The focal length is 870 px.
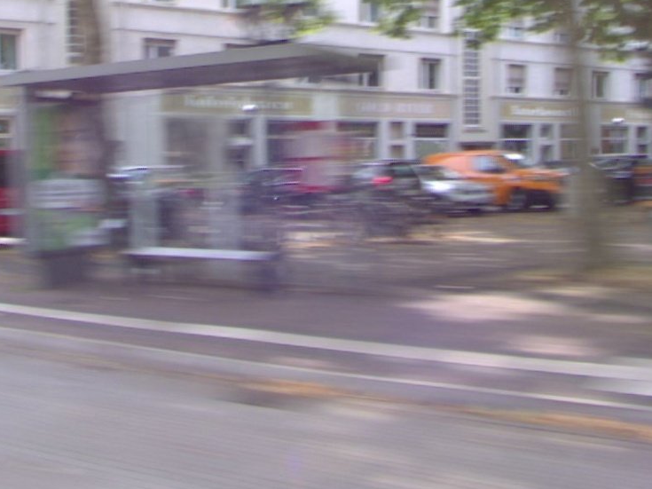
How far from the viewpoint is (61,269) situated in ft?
34.4

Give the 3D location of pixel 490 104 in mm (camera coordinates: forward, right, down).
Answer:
(47190, 8711, -7248)

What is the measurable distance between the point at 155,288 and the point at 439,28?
37127 millimetres

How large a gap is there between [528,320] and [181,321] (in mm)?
3205

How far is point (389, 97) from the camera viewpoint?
1678 inches

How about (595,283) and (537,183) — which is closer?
(595,283)

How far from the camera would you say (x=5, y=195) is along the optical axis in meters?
15.2

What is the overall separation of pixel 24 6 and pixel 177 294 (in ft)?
82.4

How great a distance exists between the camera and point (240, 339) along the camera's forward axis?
7.40 metres

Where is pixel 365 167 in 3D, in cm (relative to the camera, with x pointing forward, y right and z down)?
(923, 41, -79)

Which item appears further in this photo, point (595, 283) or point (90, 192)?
point (90, 192)

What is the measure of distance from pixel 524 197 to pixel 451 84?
2182 centimetres

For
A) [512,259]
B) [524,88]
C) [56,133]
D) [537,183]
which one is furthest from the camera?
[524,88]

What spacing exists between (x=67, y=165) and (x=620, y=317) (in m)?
6.48

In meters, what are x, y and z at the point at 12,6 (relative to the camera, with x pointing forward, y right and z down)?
(31.01, -11.62, -8.47)

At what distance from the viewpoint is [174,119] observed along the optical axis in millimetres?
35411

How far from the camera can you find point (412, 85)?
43497 mm

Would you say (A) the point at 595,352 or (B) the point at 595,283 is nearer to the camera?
(A) the point at 595,352

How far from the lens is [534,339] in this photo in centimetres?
734

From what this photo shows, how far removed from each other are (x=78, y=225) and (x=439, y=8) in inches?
1451

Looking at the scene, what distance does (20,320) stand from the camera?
8.43 m

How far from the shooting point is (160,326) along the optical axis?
26.5 feet

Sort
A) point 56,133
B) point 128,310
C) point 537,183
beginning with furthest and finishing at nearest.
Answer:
point 537,183
point 56,133
point 128,310
